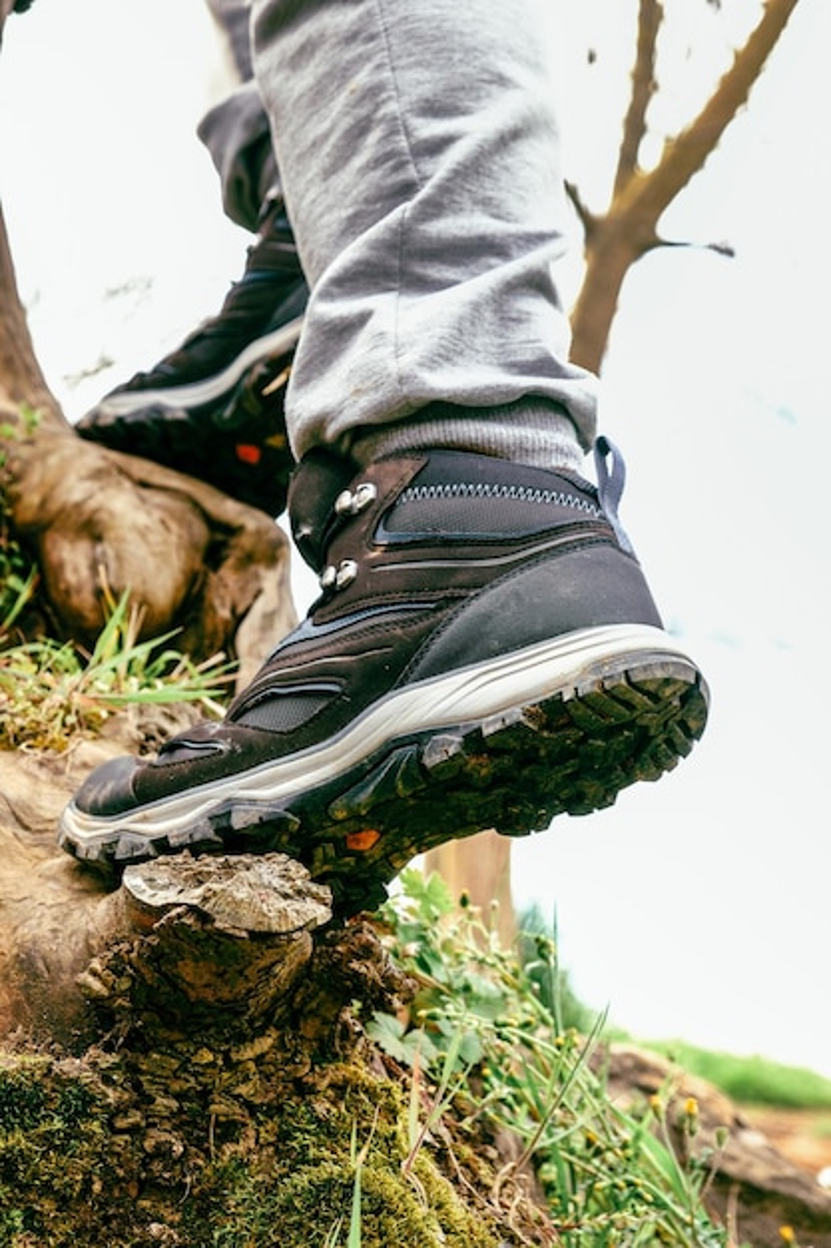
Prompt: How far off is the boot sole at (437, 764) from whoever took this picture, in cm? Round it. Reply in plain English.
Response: From where the picture was taken, the boot sole at (437, 764) is about 76 centimetres away.

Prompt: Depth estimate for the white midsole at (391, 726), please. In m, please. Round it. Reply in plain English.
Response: The white midsole at (391, 726) sits 0.79 metres from the camera.

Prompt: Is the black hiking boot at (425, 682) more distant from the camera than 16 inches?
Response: Yes.

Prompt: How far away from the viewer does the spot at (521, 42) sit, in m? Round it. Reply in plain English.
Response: The estimated depth of the spot at (521, 42) from the camera is 0.85 metres.

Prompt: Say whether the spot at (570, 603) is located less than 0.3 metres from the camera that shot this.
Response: No.

